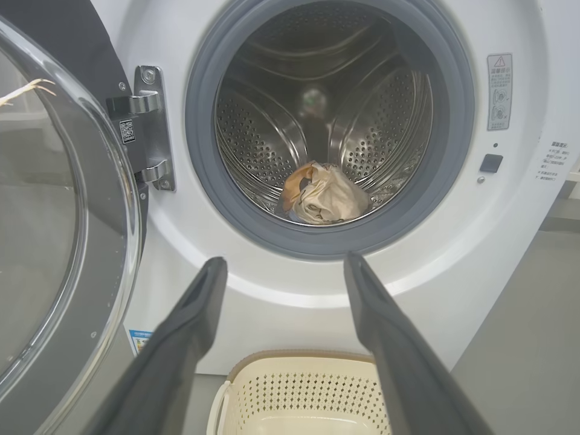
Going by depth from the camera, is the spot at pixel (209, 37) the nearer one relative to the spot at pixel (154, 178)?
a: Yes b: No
a: Yes
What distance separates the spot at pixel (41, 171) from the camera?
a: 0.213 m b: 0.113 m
a: 0.213 m
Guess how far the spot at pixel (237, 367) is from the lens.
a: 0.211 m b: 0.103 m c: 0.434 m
c: 0.434 m
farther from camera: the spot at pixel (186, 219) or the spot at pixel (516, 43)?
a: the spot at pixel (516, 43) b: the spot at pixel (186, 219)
b: the spot at pixel (186, 219)
